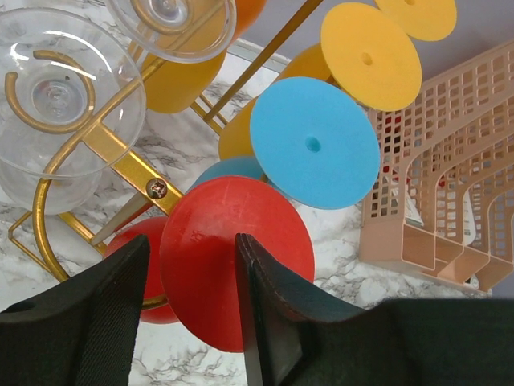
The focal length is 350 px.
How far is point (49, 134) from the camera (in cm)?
13.7
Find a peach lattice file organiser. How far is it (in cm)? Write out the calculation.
Location: (480, 102)
Endpoints: (381, 265), (488, 51)
Size in the image = √((488 - 381)² + (265 - 51)²) = 239 px
Real size ≈ 37.3 cm
Distance = focal length · real size / size in the image = 350 · 37.3 / 239 = 54.6 cm
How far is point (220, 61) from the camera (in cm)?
29.1
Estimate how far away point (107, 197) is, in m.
0.471
